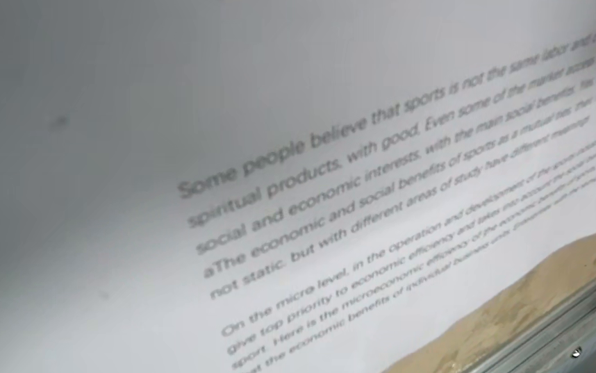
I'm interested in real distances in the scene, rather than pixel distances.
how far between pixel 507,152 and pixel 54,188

9.9 cm.

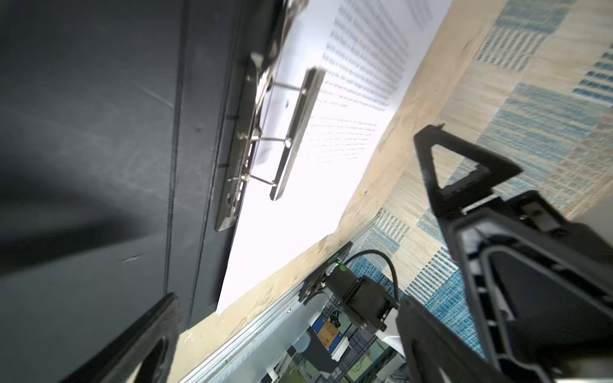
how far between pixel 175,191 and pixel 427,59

30.5 cm.

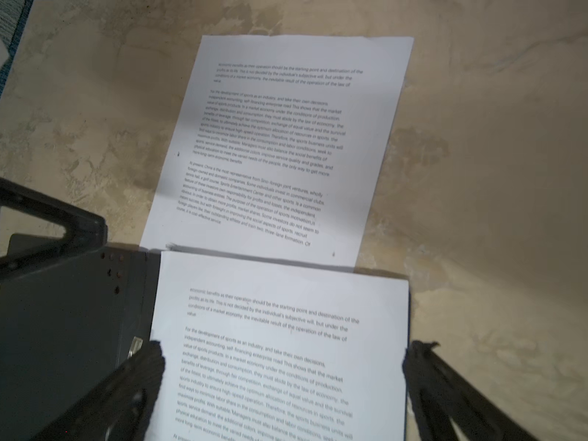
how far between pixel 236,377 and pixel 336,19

30.2 cm.

